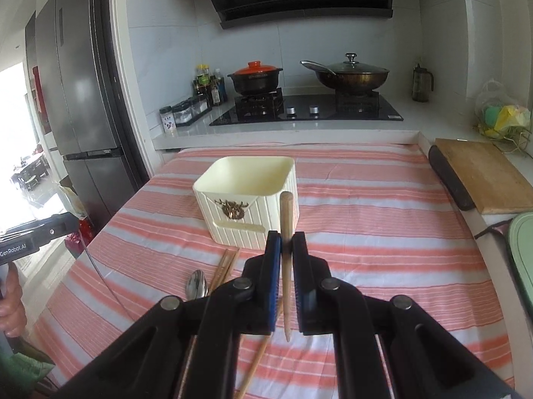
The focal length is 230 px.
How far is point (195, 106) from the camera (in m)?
1.038
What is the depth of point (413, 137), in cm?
67.9
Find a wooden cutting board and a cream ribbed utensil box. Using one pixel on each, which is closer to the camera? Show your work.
Wooden cutting board: at (481, 181), depth ≈ 36.5 cm
Cream ribbed utensil box: at (232, 186), depth ≈ 47.0 cm
Depths: 36.5 < 47.0
Answer: wooden cutting board
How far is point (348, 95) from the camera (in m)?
0.890
